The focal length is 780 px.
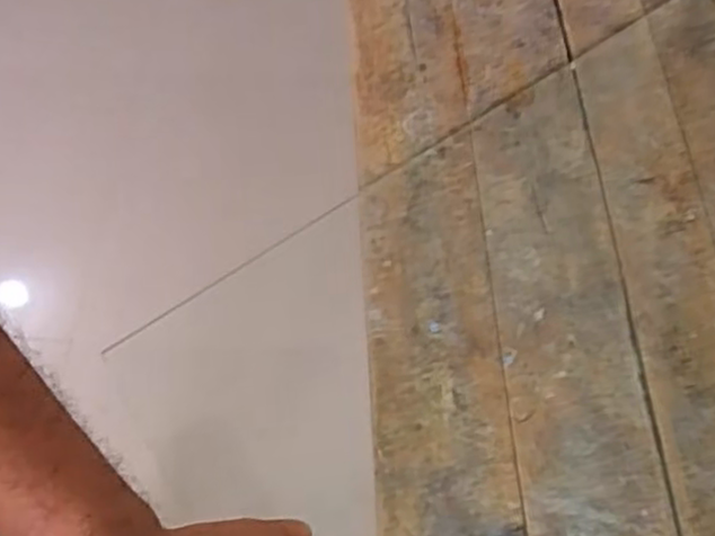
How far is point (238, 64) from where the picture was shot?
178.7cm

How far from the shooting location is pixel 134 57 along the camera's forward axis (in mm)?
1746

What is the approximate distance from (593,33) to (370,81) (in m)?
0.208

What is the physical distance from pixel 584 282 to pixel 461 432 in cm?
15.0

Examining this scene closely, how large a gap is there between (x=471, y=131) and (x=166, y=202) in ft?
4.186

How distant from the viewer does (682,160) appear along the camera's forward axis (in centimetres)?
62.4

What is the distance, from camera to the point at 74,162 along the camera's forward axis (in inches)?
69.22

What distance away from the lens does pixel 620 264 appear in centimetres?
59.2

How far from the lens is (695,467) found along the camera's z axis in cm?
52.3

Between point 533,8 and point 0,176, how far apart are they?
1.381 metres

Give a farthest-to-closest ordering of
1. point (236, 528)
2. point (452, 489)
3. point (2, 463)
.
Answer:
point (452, 489) > point (236, 528) > point (2, 463)

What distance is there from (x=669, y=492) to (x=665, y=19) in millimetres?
420

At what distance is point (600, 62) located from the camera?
67.5 cm

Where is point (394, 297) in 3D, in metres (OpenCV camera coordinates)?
(0.029, 0.022, 0.596)

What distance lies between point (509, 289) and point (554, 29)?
26.7cm

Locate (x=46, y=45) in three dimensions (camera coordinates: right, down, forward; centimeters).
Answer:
(-69.3, -50.0, 172.9)

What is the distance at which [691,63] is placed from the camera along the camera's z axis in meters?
0.663

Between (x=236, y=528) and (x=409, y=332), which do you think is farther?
(x=409, y=332)

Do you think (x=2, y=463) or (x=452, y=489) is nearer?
(x=2, y=463)

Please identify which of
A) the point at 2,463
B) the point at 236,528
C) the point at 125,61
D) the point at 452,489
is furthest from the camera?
the point at 125,61

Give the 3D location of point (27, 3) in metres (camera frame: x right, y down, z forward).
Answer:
(-0.718, -0.579, 1.683)

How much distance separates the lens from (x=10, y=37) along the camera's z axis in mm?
1703

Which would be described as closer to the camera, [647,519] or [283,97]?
[647,519]
